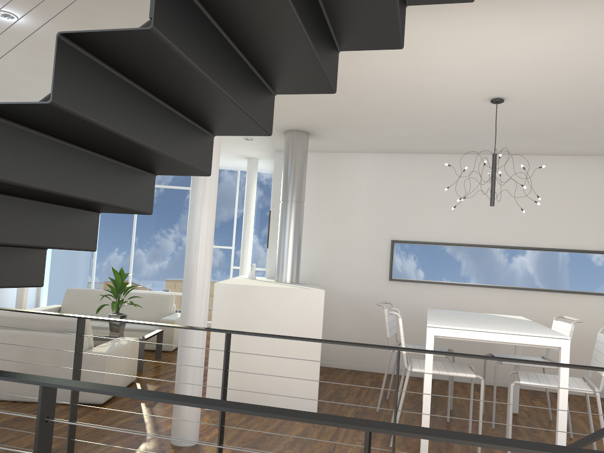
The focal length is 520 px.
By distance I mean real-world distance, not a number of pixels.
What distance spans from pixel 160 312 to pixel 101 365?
266 centimetres

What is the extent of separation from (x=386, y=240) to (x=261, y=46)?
380 cm

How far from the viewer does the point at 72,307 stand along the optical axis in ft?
19.8

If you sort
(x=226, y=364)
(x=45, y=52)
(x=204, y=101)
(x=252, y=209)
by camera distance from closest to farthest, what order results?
(x=204, y=101), (x=226, y=364), (x=45, y=52), (x=252, y=209)

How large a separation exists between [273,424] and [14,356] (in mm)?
1736

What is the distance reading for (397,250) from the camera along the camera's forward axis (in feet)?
17.4

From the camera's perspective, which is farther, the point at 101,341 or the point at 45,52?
the point at 101,341

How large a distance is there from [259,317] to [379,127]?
193 centimetres

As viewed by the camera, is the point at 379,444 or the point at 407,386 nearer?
the point at 379,444

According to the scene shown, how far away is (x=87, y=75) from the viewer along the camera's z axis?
133 cm

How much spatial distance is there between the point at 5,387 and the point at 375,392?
2.70m

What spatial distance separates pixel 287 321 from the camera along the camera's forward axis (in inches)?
139

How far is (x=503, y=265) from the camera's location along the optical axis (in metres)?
5.05

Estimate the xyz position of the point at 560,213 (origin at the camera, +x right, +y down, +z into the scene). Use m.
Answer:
(2.42, -0.25, 4.88)

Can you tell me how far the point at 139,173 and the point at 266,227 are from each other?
5969 millimetres

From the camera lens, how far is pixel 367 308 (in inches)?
206

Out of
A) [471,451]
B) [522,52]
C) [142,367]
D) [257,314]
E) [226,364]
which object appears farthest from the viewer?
[142,367]

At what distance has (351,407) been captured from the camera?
3779 mm

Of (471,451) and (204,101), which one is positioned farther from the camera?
(471,451)

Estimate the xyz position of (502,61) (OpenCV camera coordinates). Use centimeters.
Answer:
(111, -99, 289)

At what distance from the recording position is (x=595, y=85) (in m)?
3.16

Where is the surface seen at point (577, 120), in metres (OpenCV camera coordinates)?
(2.02, -0.88, 3.85)

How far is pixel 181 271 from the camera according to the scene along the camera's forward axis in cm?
791
